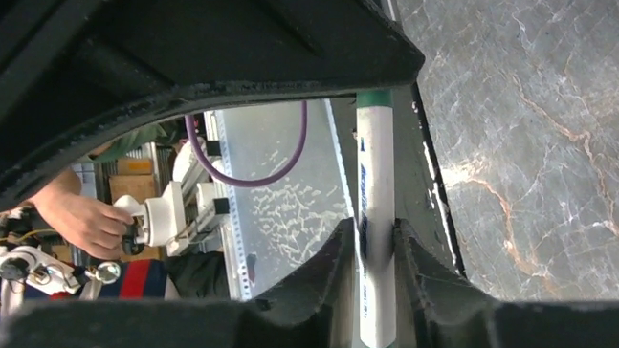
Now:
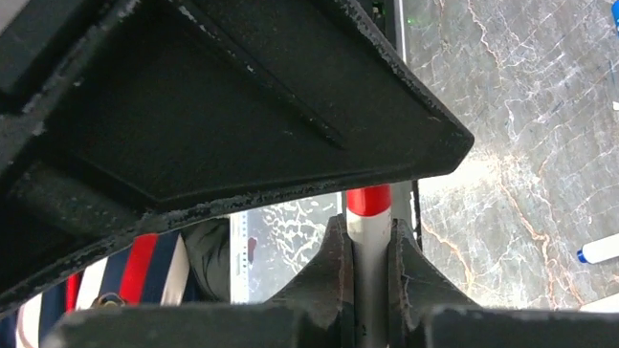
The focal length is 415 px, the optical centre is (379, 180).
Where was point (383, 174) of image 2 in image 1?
moved
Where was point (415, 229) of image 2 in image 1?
[435, 180]
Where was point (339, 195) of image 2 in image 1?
[342, 175]
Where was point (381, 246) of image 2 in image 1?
moved
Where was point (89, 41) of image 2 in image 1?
out of view
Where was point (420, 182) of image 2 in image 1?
[432, 129]
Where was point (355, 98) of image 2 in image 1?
moved
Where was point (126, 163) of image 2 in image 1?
moved
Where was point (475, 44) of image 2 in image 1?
out of view
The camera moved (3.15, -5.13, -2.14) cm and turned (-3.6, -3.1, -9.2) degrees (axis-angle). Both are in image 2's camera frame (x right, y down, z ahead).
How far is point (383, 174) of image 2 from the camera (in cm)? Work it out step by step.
Match in image 1: it moved, so can't triangulate
Depth by eye ~ 10.6 cm
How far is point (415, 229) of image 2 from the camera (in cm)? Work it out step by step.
Match in image 1: (435, 180)
Lens distortion: small
Corrected for the turn = (435, 180) rotated by (3.6, 3.1, 9.2) degrees = (459, 165)
Disparity in y = 165 - 229 = -64 px
Pixels from centre = 165 - 180 = -15 px
Depth = (focal length * move down - pixels from centre * move ahead) / disparity = (415 * (-5.13) - (-15) * (-2.14)) / (-64) = (-2128.95 - 32.1) / (-64) = -2161.05 / (-64) = 33.8 cm
